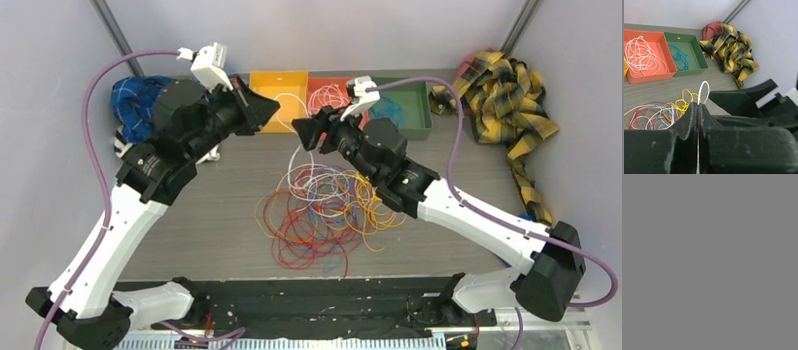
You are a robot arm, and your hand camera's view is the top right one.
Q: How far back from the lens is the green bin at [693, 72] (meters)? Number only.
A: 0.666
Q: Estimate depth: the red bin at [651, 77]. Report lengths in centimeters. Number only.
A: 51.7
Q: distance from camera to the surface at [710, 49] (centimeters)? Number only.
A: 73.8
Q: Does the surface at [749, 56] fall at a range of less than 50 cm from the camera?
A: no
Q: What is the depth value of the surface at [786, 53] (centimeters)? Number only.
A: 71.6
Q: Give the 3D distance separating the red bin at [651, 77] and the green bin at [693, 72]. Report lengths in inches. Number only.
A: 8.1
